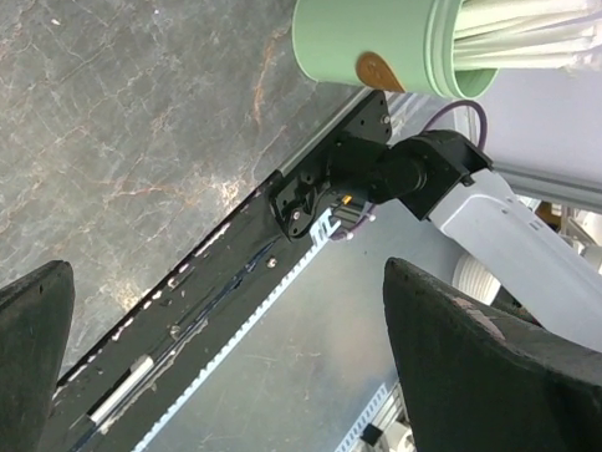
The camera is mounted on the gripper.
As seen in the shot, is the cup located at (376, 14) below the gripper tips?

No.

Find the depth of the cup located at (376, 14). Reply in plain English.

About 44 cm from the camera.

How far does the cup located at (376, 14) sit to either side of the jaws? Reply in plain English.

It's 12 cm to the right.

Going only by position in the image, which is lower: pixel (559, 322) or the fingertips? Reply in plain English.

In the image, pixel (559, 322) appears lower than the fingertips.

